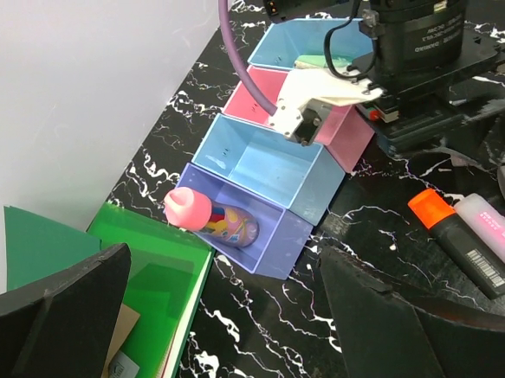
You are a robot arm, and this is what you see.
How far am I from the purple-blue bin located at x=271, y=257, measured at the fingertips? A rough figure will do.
Roughly 21 cm.

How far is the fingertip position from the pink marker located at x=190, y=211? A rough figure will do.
Distance is 19 cm.

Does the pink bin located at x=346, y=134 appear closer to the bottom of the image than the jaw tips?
No.

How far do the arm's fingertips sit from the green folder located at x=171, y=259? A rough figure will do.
The gap is 37 cm.

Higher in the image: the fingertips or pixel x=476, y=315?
In the image, the fingertips appear higher than pixel x=476, y=315.

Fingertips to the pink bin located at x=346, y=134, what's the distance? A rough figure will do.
Estimated at 25 cm.

